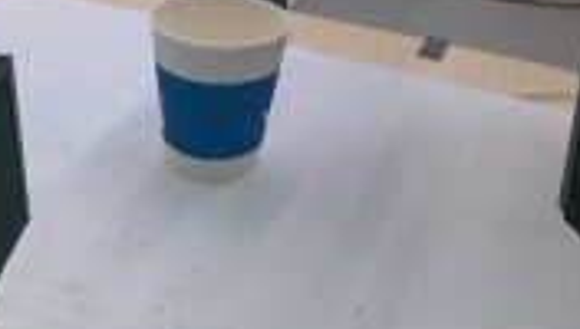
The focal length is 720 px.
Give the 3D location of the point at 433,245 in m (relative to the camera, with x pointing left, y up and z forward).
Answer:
(-0.076, -0.042, 0.396)

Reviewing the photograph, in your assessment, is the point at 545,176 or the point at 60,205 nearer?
the point at 60,205

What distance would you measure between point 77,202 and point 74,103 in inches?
4.32

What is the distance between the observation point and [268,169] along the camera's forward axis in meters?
0.435

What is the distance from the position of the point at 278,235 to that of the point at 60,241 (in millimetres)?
113

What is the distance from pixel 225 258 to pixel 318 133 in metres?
0.139

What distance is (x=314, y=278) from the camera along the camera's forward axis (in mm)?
364

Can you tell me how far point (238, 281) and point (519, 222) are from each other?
17.0 centimetres

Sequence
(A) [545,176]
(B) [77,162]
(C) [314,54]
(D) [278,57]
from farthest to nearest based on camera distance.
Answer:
(C) [314,54]
(A) [545,176]
(B) [77,162]
(D) [278,57]

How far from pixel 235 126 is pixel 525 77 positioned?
1.031 feet

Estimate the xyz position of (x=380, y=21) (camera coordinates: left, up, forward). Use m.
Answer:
(-0.288, 0.463, 2.294)

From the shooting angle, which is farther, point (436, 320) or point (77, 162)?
point (77, 162)

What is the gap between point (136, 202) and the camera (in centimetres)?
39.4

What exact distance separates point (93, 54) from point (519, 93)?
13.11 inches

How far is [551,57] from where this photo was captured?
2.205m

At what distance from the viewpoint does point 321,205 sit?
1.354 feet

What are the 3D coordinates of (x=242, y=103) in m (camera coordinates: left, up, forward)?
(0.026, 0.033, 0.385)

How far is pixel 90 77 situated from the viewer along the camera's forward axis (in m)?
0.504

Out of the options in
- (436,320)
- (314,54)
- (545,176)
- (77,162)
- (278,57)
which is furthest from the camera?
(314,54)

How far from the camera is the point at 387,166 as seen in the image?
17.90 inches

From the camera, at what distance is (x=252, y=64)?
370 millimetres

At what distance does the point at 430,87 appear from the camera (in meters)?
0.550
